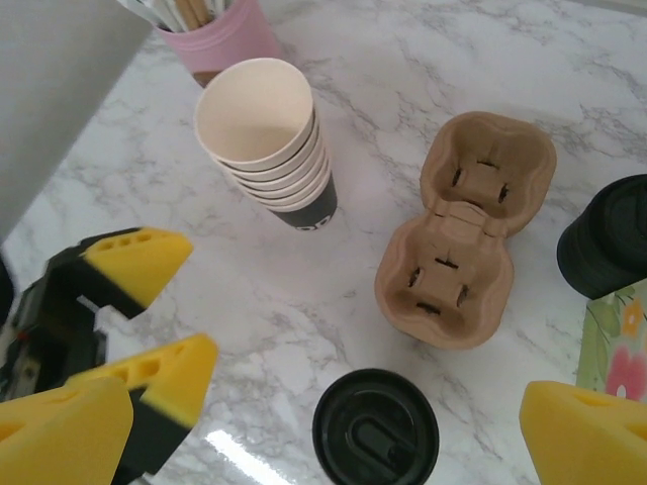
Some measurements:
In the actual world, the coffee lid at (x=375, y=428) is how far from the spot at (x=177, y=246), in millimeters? ~182 mm.
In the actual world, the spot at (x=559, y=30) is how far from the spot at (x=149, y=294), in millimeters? ~519 mm.
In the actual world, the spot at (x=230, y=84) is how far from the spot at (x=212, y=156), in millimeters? ~63 mm.
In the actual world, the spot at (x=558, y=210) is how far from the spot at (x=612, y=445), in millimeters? ~393 mm.
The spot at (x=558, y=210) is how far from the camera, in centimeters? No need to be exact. ~40 cm.
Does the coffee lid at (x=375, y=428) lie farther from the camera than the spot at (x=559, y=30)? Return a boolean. False
